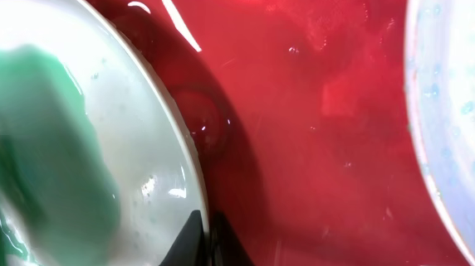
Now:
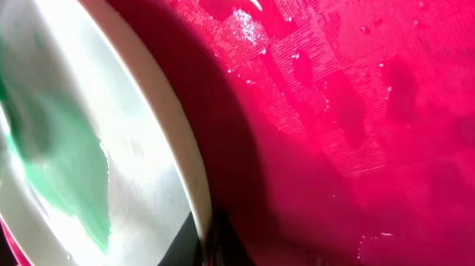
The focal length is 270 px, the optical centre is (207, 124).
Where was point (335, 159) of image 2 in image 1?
[294, 13]
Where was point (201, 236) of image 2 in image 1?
on the gripper
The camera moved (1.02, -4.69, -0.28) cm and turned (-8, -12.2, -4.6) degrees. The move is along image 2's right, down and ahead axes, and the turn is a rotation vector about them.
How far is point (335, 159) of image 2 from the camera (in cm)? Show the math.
Match in image 1: (294, 13)
Lens distortion: small
With the camera's turn undone = (294, 13) rotated by (8, 12.2, 4.6) degrees = (386, -38)
Shift in y = -38 − 159 = -197 px
Pixels from centre = -38 − 124 = -162 px
Depth = (focal length × move down − pixels from centre × move ahead) ÷ shift = (270 × (-4.69) − (-162) × (-0.28)) ÷ (-197) = (-1266.3 − 45.36) ÷ (-197) = -1311.66 ÷ (-197) = 6.7 cm
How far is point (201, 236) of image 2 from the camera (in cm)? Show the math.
Match in image 1: it moves with the camera, so can't triangulate
Depth ≈ 7.8 cm
